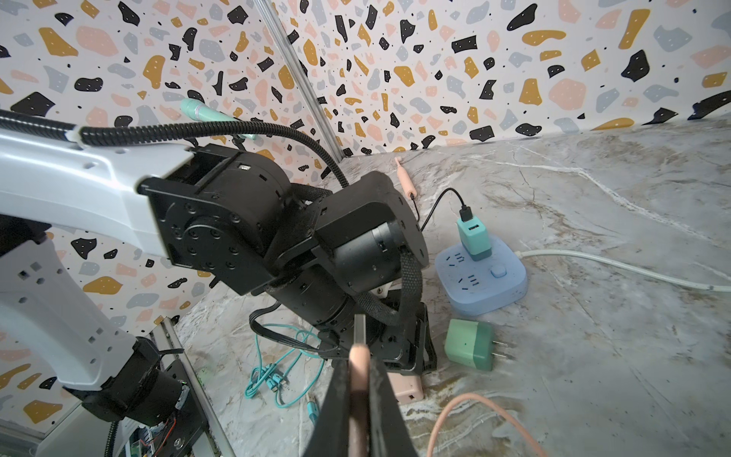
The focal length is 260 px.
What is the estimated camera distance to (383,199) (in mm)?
149

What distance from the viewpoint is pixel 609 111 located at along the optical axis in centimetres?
47.3

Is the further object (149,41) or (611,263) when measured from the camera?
(149,41)

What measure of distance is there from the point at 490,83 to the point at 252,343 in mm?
692

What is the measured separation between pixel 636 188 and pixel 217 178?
0.51m

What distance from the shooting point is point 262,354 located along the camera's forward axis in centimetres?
43.2

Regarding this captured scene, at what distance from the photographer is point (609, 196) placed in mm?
362

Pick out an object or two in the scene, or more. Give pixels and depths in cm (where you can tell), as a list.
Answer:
- pink cable (471,397)
- teal adapter (473,237): 32.0 cm
- blue power strip (483,277): 32.2 cm

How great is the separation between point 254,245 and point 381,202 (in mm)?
78

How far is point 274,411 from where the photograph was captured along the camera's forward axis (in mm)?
348

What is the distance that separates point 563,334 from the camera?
268mm

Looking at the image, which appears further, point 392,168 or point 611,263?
point 392,168

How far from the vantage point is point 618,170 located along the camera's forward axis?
1.271 ft

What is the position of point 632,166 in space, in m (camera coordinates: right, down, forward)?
(0.406, -0.085, 0.382)

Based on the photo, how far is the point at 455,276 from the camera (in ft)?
1.11

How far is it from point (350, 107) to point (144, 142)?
2.444 feet

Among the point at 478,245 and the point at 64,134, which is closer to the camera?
the point at 64,134

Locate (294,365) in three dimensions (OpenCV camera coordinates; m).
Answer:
(-0.099, 0.195, 0.387)
